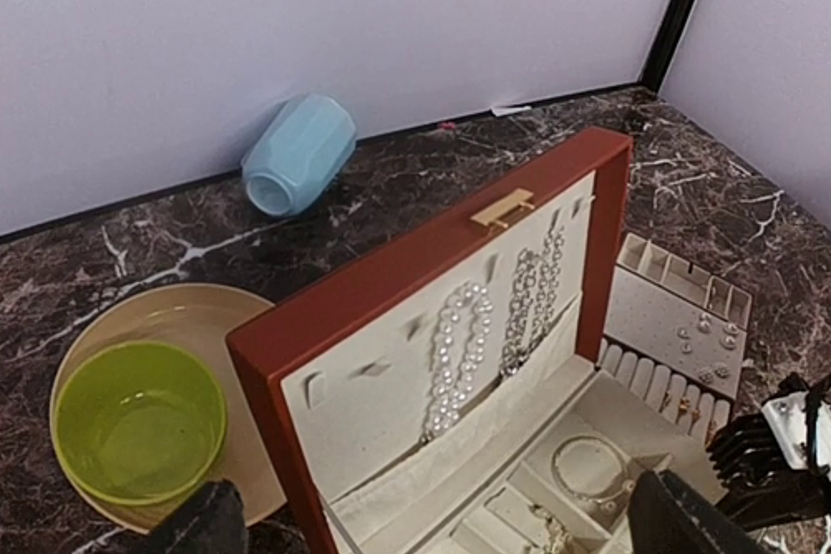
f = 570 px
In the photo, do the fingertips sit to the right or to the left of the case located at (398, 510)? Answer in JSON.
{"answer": "right"}

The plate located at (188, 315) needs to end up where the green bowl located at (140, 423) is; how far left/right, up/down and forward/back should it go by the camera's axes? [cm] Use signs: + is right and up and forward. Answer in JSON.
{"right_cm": -0.8, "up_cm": -6.1, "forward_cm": -7.8}

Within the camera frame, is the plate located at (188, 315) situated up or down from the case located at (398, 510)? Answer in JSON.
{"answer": "up"}

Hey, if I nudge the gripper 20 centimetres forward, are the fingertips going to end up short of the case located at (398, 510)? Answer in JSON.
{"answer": false}

